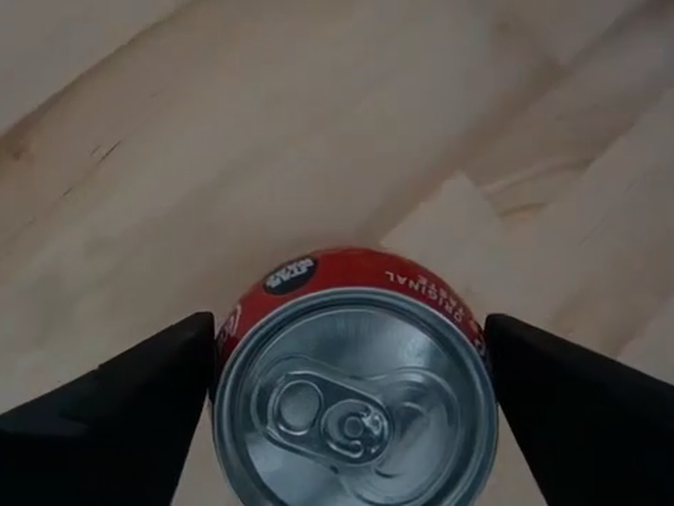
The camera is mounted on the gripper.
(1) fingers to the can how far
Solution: about 0.020 metres
